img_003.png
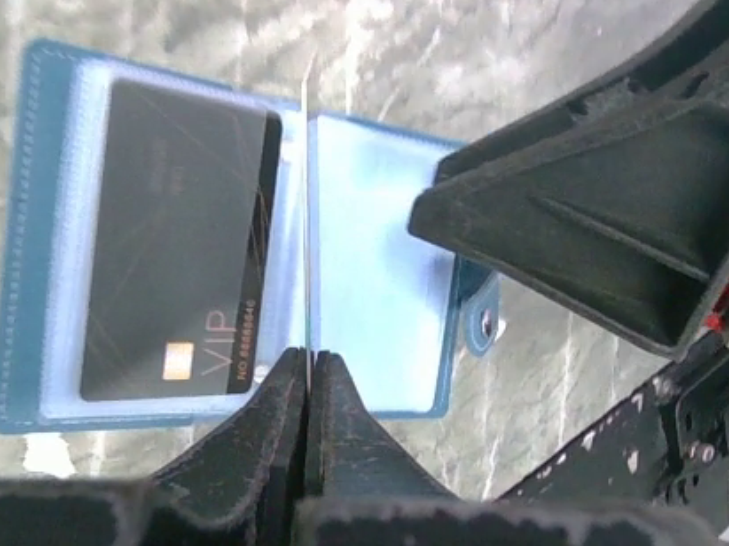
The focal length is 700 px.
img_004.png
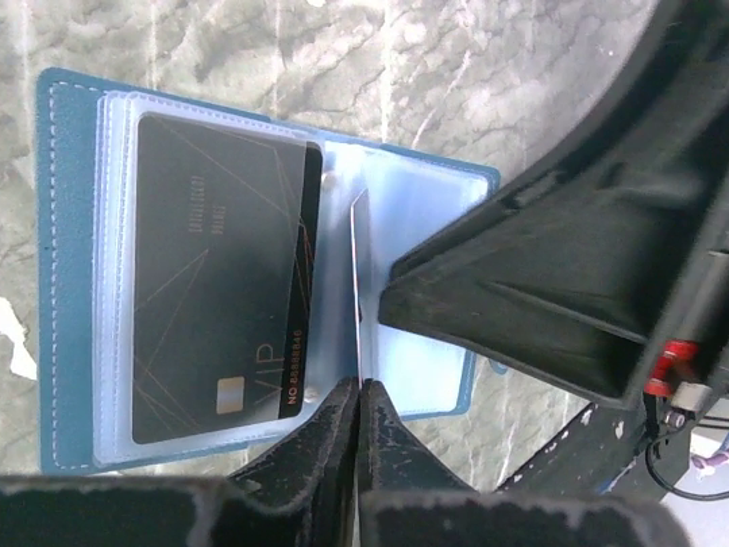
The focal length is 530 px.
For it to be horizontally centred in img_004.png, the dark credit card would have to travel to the right.
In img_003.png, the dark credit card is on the left.
